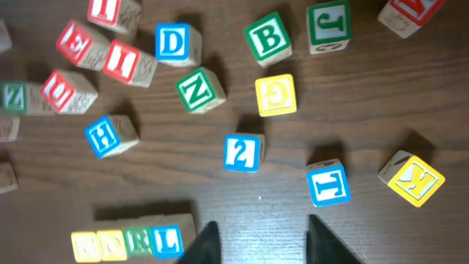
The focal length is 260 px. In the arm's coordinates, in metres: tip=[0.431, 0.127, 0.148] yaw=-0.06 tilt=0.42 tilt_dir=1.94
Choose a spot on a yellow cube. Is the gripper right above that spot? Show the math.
Yellow cube: at (275, 87)
Where the gripper would land: (285, 173)
Offset right in the image ~ -0.007 m
Offset up in the image ~ 0.074 m
Image right, in the arm's axes = (cos(yaw), sin(yaw)) = (cos(-0.06), sin(-0.06)) = (0.998, -0.060)
Image up, in the arm's axes = (-sin(yaw), cos(yaw)) = (0.060, 0.998)
Move = offset right * image right + offset up * image up = -0.007 * (0.998, -0.060) + 0.074 * (0.060, 0.998) = (-0.003, 0.074) m
Goal = tip + move = (0.431, 0.127) + (-0.003, 0.074) = (0.428, 0.201) m
Distance to move = sqrt((-0.003)**2 + 0.074**2) = 0.074 m
Lined up (within 0.02 m)? 0.074 >= 0.02, so no
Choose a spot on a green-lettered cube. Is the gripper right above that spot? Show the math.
Green-lettered cube: at (266, 35)
Where the gripper would land: (285, 173)
Offset right in the image ~ -0.015 m
Offset up in the image ~ 0.115 m
Image right, in the arm's axes = (cos(yaw), sin(yaw)) = (cos(-0.06), sin(-0.06)) = (0.998, -0.060)
Image up, in the arm's axes = (-sin(yaw), cos(yaw)) = (0.060, 0.998)
Move = offset right * image right + offset up * image up = -0.015 * (0.998, -0.060) + 0.115 * (0.060, 0.998) = (-0.008, 0.116) m
Goal = tip + move = (0.431, 0.127) + (-0.008, 0.116) = (0.423, 0.243) m
Distance to move = sqrt((-0.008)**2 + 0.116**2) = 0.116 m
Lined up (within 0.02 m)? 0.116 >= 0.02, so no
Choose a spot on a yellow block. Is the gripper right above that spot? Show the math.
Yellow block: at (85, 242)
Where the gripper would land: (285, 173)
Offset right in the image ~ -0.195 m
Offset up in the image ~ -0.073 m
Image right, in the arm's axes = (cos(yaw), sin(yaw)) = (cos(-0.06), sin(-0.06)) = (0.998, -0.060)
Image up, in the arm's axes = (-sin(yaw), cos(yaw)) = (0.060, 0.998)
Move = offset right * image right + offset up * image up = -0.195 * (0.998, -0.060) + (-0.073) * (0.060, 0.998) = (-0.199, -0.061) m
Goal = tip + move = (0.431, 0.127) + (-0.199, -0.061) = (0.232, 0.066) m
Distance to move = sqrt((-0.199)**2 + (-0.061)**2) = 0.208 m
Lined up (within 0.02 m)? 0.208 >= 0.02, so no
